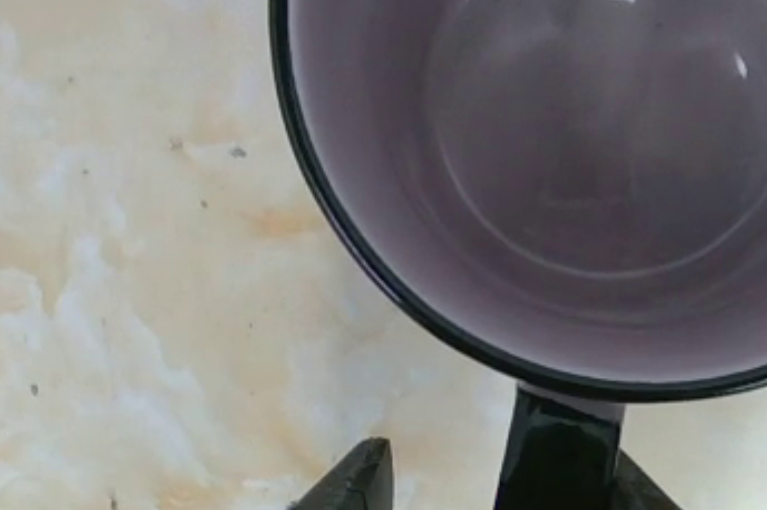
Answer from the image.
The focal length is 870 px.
* **remaining end effector advance to the mauve cup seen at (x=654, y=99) (cm):** 7
* **sideways offset of the mauve cup from fingertips (cm):** 3 to the right
